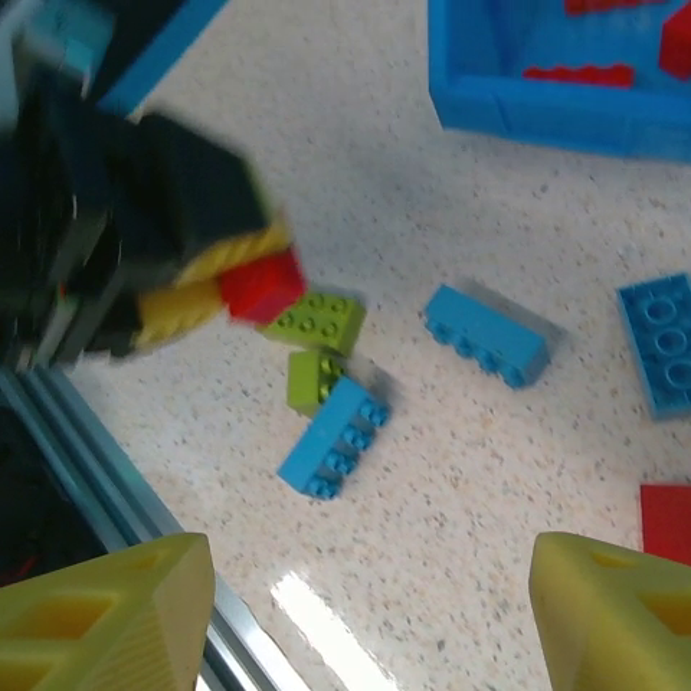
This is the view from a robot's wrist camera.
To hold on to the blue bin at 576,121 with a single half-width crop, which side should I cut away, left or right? left
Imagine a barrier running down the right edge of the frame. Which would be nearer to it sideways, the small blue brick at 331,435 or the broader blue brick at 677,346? the broader blue brick
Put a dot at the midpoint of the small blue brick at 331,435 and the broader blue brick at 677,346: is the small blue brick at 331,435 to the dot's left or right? left
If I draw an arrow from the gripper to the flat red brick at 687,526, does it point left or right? right
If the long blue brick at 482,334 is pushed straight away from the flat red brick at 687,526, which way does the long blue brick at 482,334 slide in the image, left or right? left
